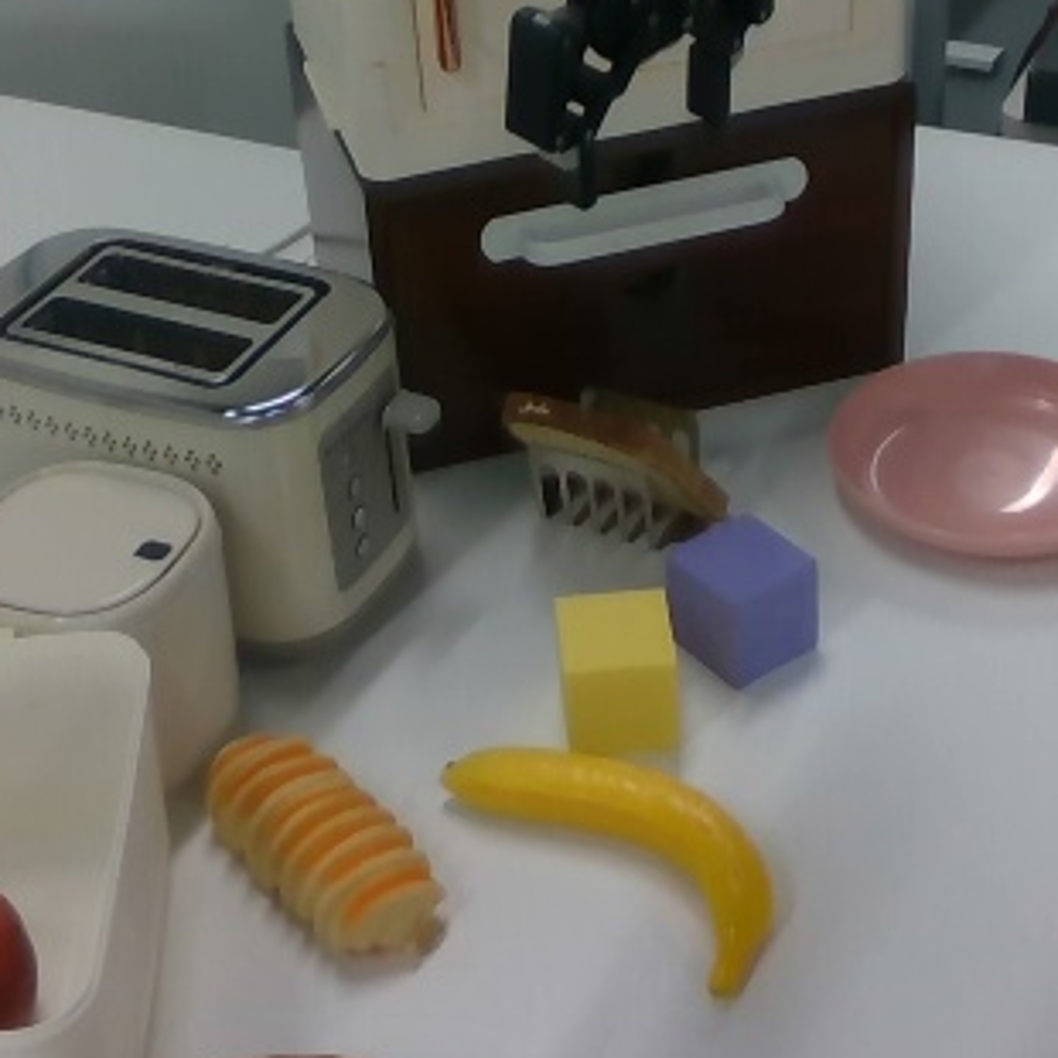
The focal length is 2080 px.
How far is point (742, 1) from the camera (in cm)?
97.1
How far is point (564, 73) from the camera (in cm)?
88.4
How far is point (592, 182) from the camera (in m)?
0.937
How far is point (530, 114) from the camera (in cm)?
90.9
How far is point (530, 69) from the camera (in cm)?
89.0
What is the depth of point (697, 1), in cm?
91.6
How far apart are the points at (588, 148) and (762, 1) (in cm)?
11.8
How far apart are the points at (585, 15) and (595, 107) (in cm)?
4.3
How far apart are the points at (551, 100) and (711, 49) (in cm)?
12.1
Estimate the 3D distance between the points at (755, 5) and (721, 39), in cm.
2.5
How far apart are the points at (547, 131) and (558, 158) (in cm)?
3.6
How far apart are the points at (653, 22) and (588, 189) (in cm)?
8.3
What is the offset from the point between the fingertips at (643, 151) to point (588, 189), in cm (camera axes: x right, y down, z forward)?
-2.8, 2.0, -3.8
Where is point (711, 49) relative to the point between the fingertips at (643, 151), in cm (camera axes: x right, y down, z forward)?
3.2, -4.8, -0.3
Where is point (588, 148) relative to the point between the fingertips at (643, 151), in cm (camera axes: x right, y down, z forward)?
-2.9, 0.3, -5.2
